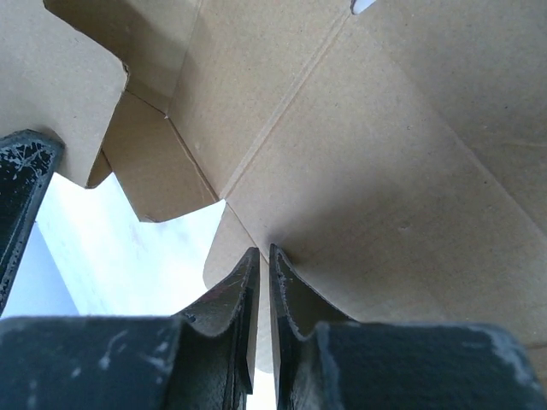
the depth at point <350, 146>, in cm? 10.3 cm.
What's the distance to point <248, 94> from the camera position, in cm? 12.7 cm.
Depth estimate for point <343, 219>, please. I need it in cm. 11.4 cm.
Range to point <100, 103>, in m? 0.129 m.
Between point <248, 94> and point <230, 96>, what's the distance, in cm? 1.1 cm.
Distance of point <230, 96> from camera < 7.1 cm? Nope.
